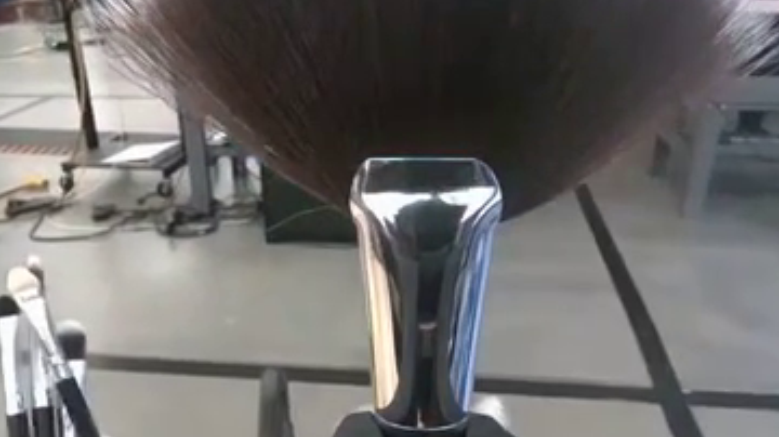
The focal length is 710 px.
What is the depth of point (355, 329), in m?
2.146
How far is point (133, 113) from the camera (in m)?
3.877
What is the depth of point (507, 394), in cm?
183.4
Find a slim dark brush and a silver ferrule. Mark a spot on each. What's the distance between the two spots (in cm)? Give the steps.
Slim dark brush: pixel (503, 44), depth ≈ 8.9 cm
Silver ferrule: pixel (425, 197), depth ≈ 8.7 cm
Difference in the image plane ≈ 2.2 cm
Depth difference = 8.9 - 8.7 = 0.2 cm
Distance = sqrt(difference in the image plane^2 + depth difference^2) = sqrt(2.2^2 + 0.2^2) = 2.2 cm
